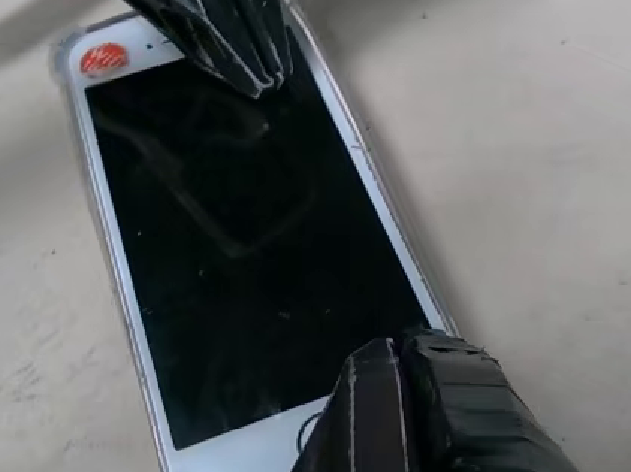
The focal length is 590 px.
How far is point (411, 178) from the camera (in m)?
0.123
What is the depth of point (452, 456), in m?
0.062
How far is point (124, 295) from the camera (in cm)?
11.6
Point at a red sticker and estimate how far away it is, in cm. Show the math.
Pixel: (103, 60)
Edges: (77, 67), (125, 51)
Apparent size = √((125 − 77)² + (67 − 51)²) = 51 px
Physical size ≈ 1.2 cm
Depth = focal length × physical size ÷ apparent size = 590 × 1.2 ÷ 51 = 13.9 cm
